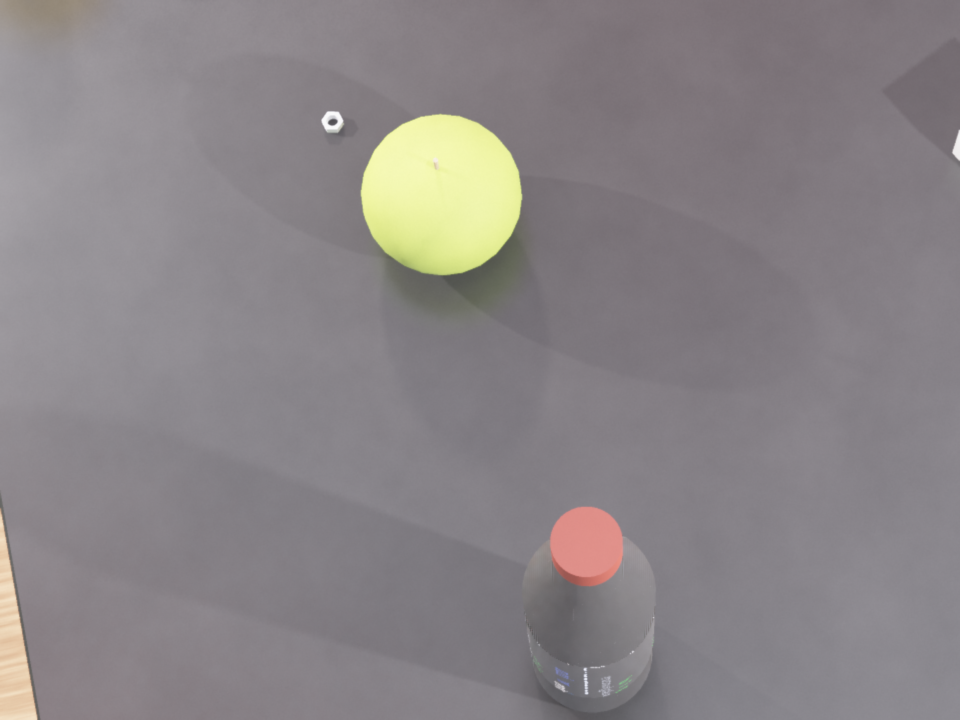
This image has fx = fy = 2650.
Checking: how far is the bottle at (590,612) from my camera right now?
1. 1.15 metres
2. 0.56 metres
Answer: 1
depth of the nut at (328,118)
1. 1.41 metres
2. 2.61 metres
Answer: 1
What's the camera depth reading for pixel (306,303)?
1. 2.28 metres
2. 0.84 metres
3. 3.76 metres
4. 1.38 metres
Answer: 4
